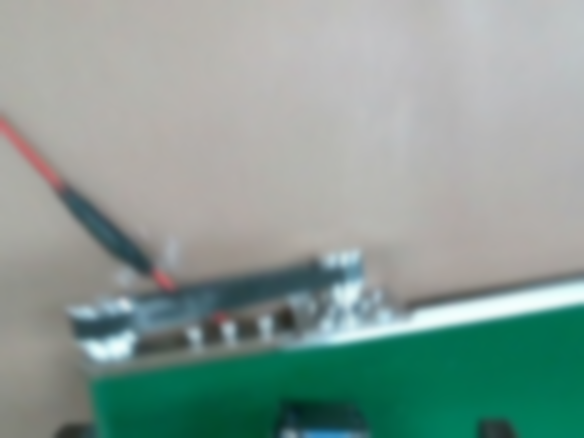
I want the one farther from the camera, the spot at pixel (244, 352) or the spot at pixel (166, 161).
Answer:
The spot at pixel (166, 161)
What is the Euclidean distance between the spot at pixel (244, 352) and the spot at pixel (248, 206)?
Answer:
85 mm
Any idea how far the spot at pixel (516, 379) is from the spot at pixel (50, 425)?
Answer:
225 mm
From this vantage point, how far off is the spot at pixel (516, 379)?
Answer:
269 mm
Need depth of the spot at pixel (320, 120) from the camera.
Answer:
319 mm
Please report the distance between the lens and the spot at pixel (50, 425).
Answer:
328 mm
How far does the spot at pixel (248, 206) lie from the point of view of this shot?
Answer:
322 mm
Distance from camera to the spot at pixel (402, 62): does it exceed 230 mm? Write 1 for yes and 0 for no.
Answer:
1
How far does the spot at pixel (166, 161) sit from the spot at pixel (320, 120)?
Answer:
78 mm
